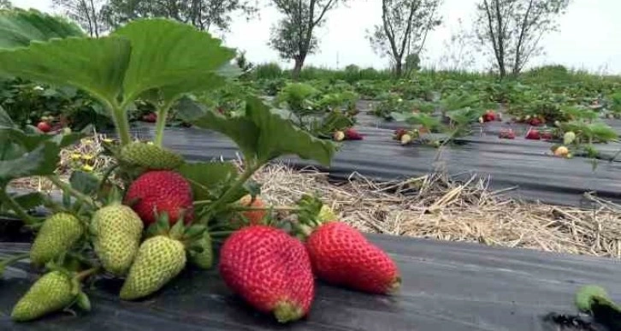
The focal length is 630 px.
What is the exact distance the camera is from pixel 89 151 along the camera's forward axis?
2.95 m

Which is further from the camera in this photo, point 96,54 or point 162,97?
point 162,97

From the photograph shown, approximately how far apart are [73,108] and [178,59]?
8.65ft

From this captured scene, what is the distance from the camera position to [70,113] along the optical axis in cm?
334

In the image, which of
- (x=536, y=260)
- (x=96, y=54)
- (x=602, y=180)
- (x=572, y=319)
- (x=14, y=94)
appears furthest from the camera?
(x=14, y=94)

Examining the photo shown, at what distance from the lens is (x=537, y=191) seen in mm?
2566

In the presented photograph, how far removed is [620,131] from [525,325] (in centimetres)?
476

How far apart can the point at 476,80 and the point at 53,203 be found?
12987mm

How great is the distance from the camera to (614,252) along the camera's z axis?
2.06m

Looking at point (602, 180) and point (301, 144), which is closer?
point (301, 144)

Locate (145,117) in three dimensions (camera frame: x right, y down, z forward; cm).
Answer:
(-105, -31, 401)

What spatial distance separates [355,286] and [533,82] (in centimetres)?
1461

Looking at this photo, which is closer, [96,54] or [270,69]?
[96,54]

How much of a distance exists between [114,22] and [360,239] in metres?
23.0

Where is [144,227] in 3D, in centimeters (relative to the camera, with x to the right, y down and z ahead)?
(-26, 10, 100)

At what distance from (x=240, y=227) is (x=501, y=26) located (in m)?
22.6

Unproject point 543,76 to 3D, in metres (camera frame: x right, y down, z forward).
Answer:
(6.65, -2.54, 17.92)

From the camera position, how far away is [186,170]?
3.64 feet

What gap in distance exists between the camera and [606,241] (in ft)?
7.01

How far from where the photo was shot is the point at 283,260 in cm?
88

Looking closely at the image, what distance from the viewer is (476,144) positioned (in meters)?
3.68

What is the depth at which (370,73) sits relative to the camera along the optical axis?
656 inches

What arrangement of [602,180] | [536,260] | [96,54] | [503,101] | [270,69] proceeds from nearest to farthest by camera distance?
[96,54]
[536,260]
[602,180]
[503,101]
[270,69]
